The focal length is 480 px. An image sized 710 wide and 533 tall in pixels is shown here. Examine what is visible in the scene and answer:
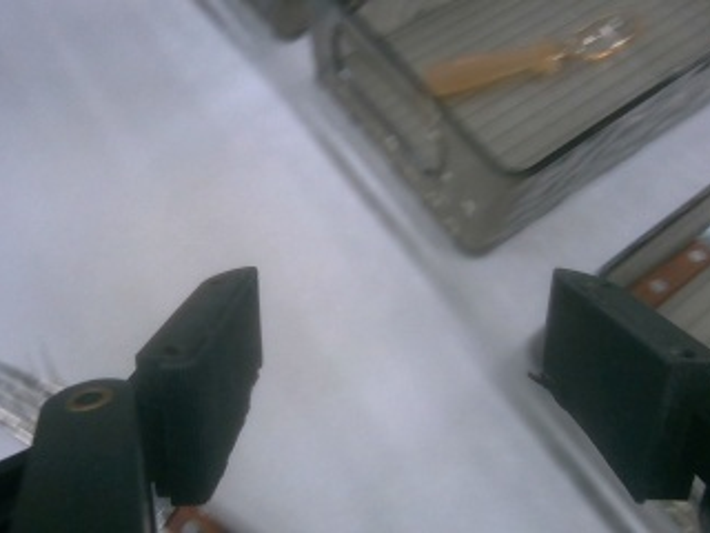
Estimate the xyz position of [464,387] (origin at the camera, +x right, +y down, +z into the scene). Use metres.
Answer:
(0.050, 0.055, 0.218)

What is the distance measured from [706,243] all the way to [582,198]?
2.47 inches

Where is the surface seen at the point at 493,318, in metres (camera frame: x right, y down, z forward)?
(0.066, 0.025, 0.230)

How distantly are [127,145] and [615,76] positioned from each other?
28.5 cm

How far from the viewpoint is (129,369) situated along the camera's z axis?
22.4 cm

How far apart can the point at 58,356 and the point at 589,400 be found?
23.2 centimetres

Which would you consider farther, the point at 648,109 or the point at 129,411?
the point at 648,109

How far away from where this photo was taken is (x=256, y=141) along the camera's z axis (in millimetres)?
272

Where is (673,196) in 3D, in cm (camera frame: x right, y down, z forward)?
(16.9, -3.7, 25.2)

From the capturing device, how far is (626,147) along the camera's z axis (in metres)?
0.24

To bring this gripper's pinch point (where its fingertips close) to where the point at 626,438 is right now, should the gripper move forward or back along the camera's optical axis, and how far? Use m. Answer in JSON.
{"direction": "back", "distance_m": 0.038}

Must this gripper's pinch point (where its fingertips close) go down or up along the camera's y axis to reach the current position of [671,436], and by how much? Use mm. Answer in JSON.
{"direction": "down", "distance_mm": 18}

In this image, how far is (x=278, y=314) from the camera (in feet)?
0.77

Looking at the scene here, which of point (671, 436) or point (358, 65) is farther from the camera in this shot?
point (358, 65)

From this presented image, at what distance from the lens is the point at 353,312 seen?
0.23 meters

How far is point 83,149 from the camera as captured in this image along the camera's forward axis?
272 mm

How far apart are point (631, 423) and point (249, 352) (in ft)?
0.21

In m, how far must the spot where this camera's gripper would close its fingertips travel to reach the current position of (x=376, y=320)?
0.12

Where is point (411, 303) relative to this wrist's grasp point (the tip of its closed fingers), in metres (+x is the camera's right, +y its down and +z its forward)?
(0.018, 0.011, 0.122)

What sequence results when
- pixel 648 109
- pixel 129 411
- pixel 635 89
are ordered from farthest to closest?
pixel 635 89 > pixel 648 109 > pixel 129 411

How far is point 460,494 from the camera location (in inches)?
7.95

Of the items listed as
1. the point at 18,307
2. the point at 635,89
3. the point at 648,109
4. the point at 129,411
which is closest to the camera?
the point at 129,411

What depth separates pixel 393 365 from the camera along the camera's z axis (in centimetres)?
22.3

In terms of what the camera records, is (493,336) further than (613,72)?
No

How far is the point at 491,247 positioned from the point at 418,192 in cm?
4.6

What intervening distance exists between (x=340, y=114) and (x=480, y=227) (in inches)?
4.49

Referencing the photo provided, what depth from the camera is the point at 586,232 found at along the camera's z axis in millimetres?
246
